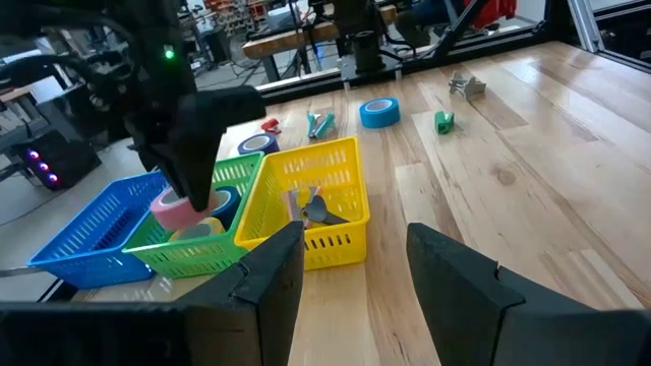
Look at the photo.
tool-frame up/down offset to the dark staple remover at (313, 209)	Down 0.072 m
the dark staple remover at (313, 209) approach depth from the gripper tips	0.186 m
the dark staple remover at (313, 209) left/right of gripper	Left
